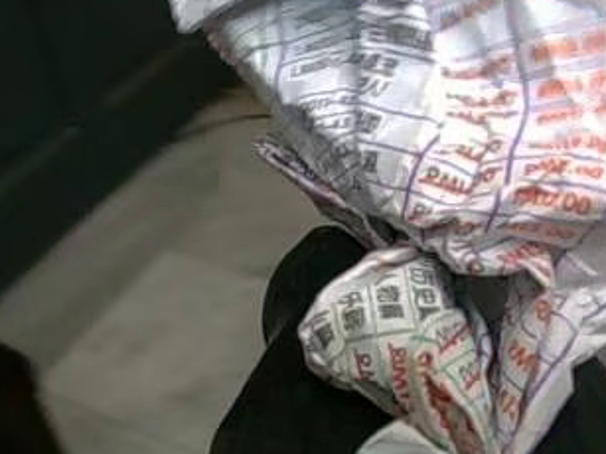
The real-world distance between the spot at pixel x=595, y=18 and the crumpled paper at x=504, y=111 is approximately 0.4 inches.
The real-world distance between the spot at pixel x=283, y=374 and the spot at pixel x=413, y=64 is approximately 1.2 inches.
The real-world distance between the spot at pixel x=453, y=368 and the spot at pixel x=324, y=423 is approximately 0.4 inches.
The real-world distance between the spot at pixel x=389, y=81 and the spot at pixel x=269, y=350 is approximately 1.1 inches.
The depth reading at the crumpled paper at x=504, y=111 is 2.6 inches.
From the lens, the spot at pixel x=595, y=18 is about 2.6 inches away.
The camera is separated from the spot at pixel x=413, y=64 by 2.8 inches.
